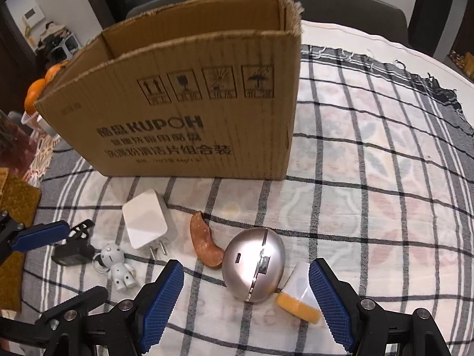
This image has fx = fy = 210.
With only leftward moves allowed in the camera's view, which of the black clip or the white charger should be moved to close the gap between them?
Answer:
The white charger.
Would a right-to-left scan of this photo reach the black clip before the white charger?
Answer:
No.
